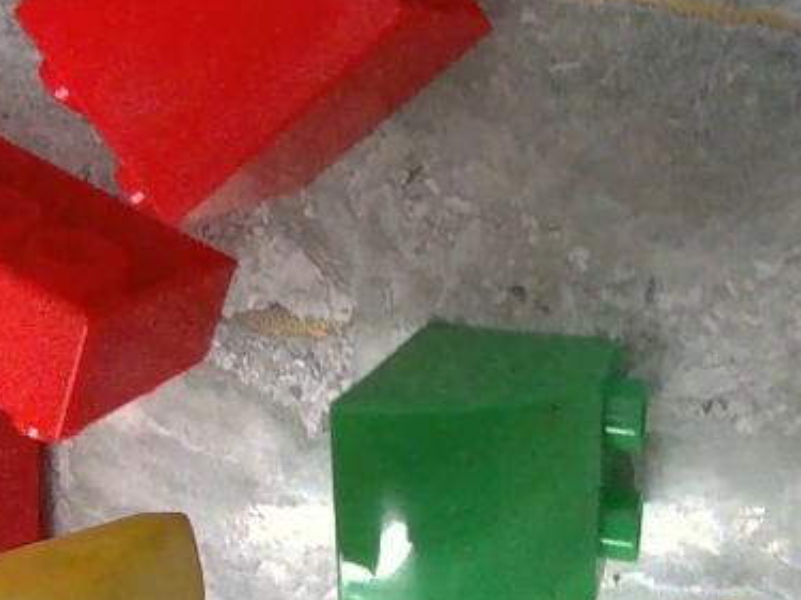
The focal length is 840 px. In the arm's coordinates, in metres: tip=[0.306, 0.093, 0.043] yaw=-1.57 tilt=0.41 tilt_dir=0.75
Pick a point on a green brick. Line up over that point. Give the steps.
Green brick: pixel (477, 513)
Going straight down, the gripper lands at: (519, 532)
Offset right in the picture: about -0.005 m
Offset up in the picture: about 0.003 m
Picture right, in the arm's axes = (cos(yaw), sin(yaw)) = (cos(-1.57), sin(-1.57)) = (0.001, -1.000)
Picture up, in the arm's axes = (-sin(yaw), cos(yaw)) = (1.000, 0.001)
Move = offset right * picture right + offset up * picture up = -0.005 * (0.001, -1.000) + 0.003 * (1.000, 0.001) = (0.003, 0.005) m
New position = tip + move = (0.306, 0.093) + (0.003, 0.005) = (0.309, 0.098) m
Distance to move = sqrt(0.003^2 + 0.005^2) = 0.006 m
Lined up before moving (within 0.02 m)? 0.006 < 0.02, so yes
